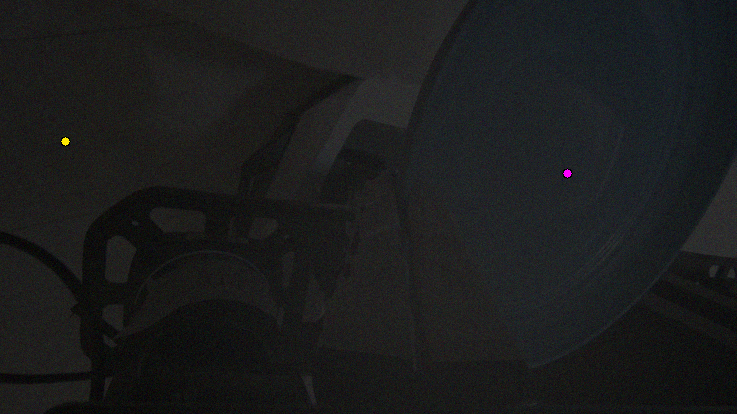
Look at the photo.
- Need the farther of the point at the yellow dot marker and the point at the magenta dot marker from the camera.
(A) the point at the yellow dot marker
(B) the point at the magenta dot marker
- A
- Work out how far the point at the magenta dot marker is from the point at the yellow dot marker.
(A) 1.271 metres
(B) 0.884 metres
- B
